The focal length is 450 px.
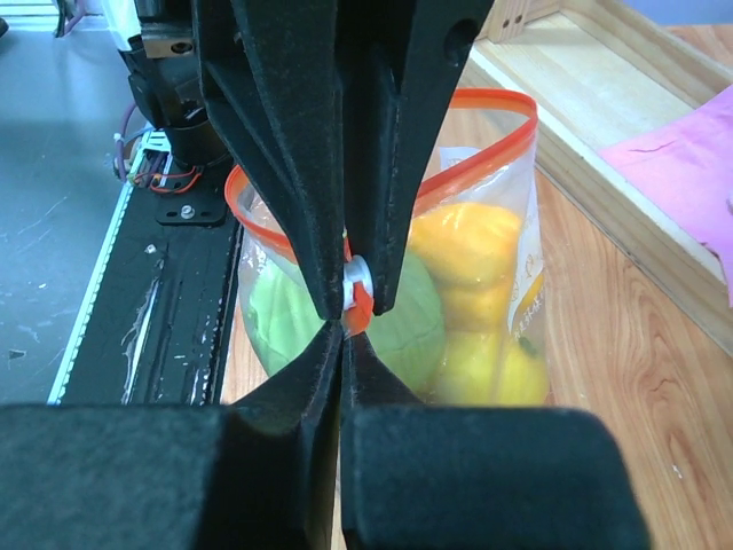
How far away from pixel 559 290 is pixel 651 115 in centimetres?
28.0

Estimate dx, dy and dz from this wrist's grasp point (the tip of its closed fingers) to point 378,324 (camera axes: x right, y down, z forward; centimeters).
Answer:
(1.3, 0.2, 3.1)

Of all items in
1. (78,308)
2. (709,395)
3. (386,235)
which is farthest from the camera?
(78,308)

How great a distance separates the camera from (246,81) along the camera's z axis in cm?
11.9

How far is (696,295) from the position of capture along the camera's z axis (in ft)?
1.238

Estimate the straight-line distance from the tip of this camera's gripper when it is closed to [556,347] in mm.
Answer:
294

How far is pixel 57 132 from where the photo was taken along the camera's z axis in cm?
52.3

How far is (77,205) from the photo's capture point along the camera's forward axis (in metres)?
0.466

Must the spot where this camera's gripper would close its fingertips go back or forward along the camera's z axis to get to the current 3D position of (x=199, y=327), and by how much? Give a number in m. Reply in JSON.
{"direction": "forward", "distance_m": 0.248}

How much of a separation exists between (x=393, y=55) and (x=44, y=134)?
23.06 inches

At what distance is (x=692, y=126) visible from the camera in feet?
1.630

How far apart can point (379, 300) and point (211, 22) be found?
0.277 ft

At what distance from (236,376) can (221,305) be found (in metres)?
0.071

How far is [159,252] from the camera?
434 millimetres

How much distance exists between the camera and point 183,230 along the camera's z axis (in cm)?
44.8

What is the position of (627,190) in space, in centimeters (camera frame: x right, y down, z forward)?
(24.0, -7.4, 40.2)

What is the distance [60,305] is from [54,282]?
28mm

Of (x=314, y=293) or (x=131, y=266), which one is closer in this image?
(x=314, y=293)

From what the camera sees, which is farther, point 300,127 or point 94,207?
point 94,207

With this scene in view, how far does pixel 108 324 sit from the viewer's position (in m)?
0.395

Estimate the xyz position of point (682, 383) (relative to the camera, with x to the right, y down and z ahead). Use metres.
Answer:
(0.263, 0.092, 0.364)

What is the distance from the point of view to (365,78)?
0.351 feet

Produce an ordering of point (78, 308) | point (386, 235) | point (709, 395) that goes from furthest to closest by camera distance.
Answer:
point (78, 308) > point (709, 395) > point (386, 235)

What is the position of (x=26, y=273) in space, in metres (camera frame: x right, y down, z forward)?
(-0.323, 0.001, 0.424)

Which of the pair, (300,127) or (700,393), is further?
(700,393)

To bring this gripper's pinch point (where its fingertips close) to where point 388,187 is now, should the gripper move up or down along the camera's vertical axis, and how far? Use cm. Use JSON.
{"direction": "up", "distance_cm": 4.1}

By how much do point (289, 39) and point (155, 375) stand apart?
1.180ft
